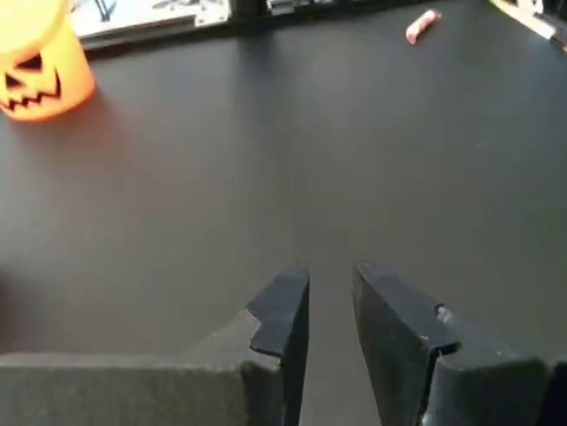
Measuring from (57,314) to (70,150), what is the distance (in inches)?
8.37

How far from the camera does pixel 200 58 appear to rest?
533 millimetres

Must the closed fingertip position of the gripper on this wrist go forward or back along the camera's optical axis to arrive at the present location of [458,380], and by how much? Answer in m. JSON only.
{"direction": "back", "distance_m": 0.060}

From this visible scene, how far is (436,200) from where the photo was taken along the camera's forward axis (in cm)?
28.1

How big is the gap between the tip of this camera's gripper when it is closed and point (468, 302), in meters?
0.150

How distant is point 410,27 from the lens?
0.493 meters

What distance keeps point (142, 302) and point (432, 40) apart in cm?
44.9

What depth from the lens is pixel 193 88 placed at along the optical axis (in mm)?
470

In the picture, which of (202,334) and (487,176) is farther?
(487,176)

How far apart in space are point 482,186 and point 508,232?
47 mm

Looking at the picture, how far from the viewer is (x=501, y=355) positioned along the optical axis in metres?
0.056

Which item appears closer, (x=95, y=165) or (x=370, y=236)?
(x=370, y=236)

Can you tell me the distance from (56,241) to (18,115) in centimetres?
25.1

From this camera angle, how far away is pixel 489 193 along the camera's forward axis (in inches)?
10.94

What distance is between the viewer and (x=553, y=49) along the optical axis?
0.419 meters

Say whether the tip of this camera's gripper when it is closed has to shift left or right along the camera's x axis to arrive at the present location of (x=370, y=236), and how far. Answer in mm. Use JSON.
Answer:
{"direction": "right", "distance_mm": 47}

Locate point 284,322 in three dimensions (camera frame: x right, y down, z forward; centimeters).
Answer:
(0.0, 1.9, 6.8)

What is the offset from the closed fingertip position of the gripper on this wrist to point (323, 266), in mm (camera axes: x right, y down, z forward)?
(13, 15, 145)

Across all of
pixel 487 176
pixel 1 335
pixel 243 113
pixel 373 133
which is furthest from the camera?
pixel 243 113

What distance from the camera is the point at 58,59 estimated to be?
445 millimetres

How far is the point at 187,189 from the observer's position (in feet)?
1.092

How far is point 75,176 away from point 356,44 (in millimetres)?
368

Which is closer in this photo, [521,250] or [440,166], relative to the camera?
[521,250]

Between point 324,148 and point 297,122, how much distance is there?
0.178 ft

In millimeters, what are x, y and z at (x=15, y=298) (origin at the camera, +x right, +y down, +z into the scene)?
(-189, 61, 274)

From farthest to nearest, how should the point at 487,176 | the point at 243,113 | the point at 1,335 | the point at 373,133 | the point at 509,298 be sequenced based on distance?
the point at 243,113 → the point at 373,133 → the point at 487,176 → the point at 1,335 → the point at 509,298

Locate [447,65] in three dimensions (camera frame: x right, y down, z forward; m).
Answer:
(0.184, -0.165, 0.424)
